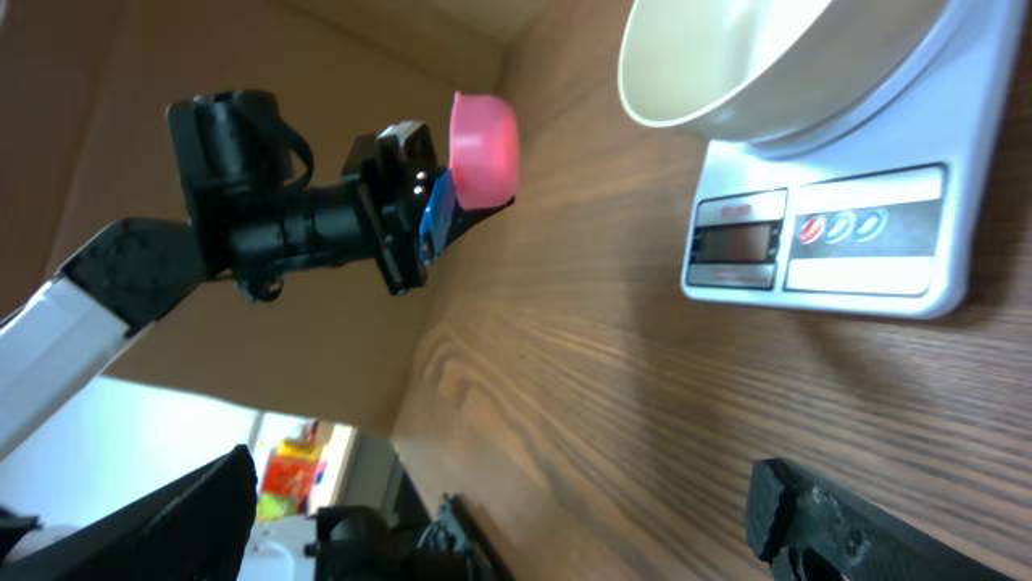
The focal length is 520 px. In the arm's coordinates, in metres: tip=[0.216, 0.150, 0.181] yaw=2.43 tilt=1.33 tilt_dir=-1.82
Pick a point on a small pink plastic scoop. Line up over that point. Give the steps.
Small pink plastic scoop: at (486, 134)
Where the gripper would land: right of the image
Offset right in the image ≈ -0.094 m
Offset up in the image ≈ 0.228 m
Image right, in the arm's axes = (cos(yaw), sin(yaw)) = (cos(2.43), sin(2.43)) = (-0.757, 0.653)
Image up, in the arm's axes = (-sin(yaw), cos(yaw)) = (-0.653, -0.757)
Move = offset right * image right + offset up * image up = -0.094 * (-0.757, 0.653) + 0.228 * (-0.653, -0.757) = (-0.078, -0.234) m
New position = tip + move = (0.216, 0.150) + (-0.078, -0.234) = (0.138, -0.084) m
Distance to move = sqrt((-0.078)^2 + (-0.234)^2) = 0.247 m
Lined up already (within 0.02 m)? 0.247 >= 0.02, so no
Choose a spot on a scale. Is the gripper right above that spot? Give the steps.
Scale: at (836, 212)
Where the gripper would land: right of the image
Offset right in the image ≈ 0.004 m
Offset up in the image ≈ 0.147 m
Image right, in the arm's axes = (cos(yaw), sin(yaw)) = (cos(2.43), sin(2.43)) = (-0.757, 0.653)
Image up, in the arm's axes = (-sin(yaw), cos(yaw)) = (-0.653, -0.757)
Move = offset right * image right + offset up * image up = 0.004 * (-0.757, 0.653) + 0.147 * (-0.653, -0.757) = (-0.099, -0.109) m
New position = tip + move = (0.216, 0.150) + (-0.099, -0.109) = (0.117, 0.041) m
Distance to move = sqrt((-0.099)^2 + (-0.109)^2) = 0.147 m
Lined up (within 0.02 m)? 0.147 >= 0.02, so no
